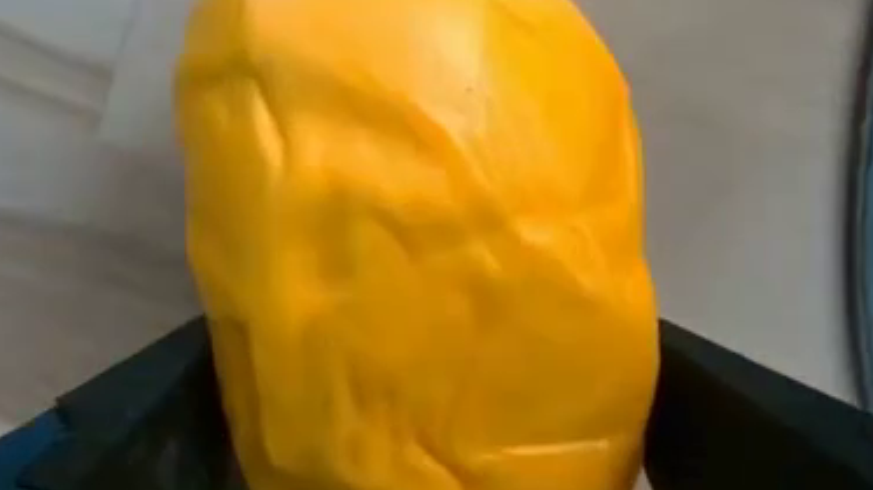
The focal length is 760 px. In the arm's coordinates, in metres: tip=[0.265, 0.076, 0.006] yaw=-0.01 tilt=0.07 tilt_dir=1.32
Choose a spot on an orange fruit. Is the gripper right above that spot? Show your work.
Orange fruit: at (418, 262)
Spot straight below the gripper: (445, 350)
Offset right in the image ≈ -0.006 m
Offset up in the image ≈ 0.024 m
Image right, in the arm's axes = (cos(yaw), sin(yaw)) = (cos(-0.01), sin(-0.01)) = (1.000, -0.010)
Image up, in the arm's axes = (-sin(yaw), cos(yaw)) = (0.010, 1.000)
Move = offset right × image right + offset up × image up = -0.006 × (1.000, -0.010) + 0.024 × (0.010, 1.000) = (-0.006, 0.024) m
Goal = tip + move = (0.265, 0.076) + (-0.006, 0.024) = (0.259, 0.100) m
Length of the move = √((-0.006)² + 0.024²) = 0.025 m
Lined up (within 0.02 m)? 0.025 ≥ 0.02, so no
